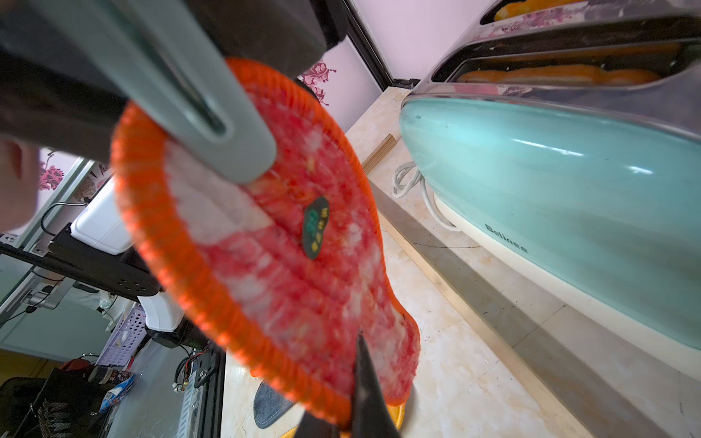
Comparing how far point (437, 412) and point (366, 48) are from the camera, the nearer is point (437, 412).
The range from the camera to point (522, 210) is 18 cm.
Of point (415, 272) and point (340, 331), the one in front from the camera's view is point (340, 331).
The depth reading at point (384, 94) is 72 cm.
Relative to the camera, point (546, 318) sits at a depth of 23 cm.
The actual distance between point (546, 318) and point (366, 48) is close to 73 cm.
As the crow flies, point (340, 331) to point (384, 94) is 74 cm.
